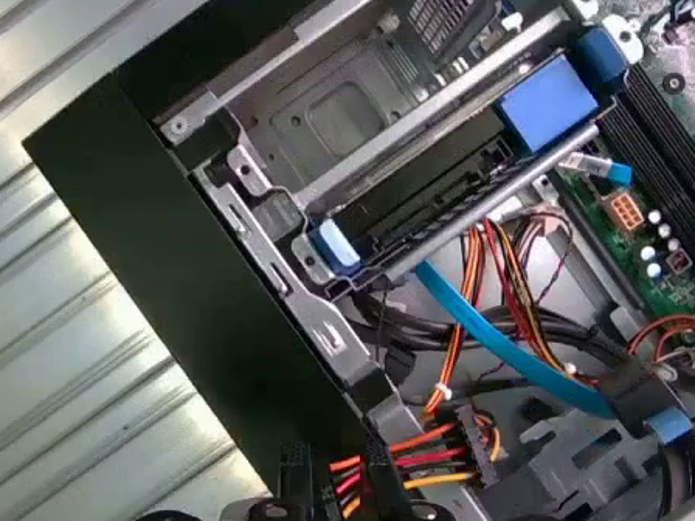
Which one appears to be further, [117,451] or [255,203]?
[117,451]

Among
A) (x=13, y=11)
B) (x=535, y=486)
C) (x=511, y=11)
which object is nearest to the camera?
(x=511, y=11)

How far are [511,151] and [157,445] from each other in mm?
265

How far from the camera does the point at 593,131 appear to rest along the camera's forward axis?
21.2 cm

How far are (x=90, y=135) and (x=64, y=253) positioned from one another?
0.20 metres

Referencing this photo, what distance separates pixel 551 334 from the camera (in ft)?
1.02

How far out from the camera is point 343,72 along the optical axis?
1.136 feet

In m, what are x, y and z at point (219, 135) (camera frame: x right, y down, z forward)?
(-0.039, -0.038, 0.182)

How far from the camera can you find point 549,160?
0.21m

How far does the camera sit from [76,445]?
351 mm

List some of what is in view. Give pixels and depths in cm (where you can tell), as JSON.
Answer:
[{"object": "black connector", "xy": [463, 441], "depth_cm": 18.9}, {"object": "blue flat cable", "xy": [497, 343]}, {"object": "disk", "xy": [439, 183], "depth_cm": 20.4}]

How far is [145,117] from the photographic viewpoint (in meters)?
0.18

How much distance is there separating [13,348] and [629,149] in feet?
1.20

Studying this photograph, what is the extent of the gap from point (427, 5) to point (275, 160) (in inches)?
4.51

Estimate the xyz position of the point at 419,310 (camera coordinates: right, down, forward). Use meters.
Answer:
(0.040, 0.029, 0.357)

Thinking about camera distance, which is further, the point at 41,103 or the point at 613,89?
the point at 41,103

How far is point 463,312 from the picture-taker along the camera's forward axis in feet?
0.81

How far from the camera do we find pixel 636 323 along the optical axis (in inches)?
14.17
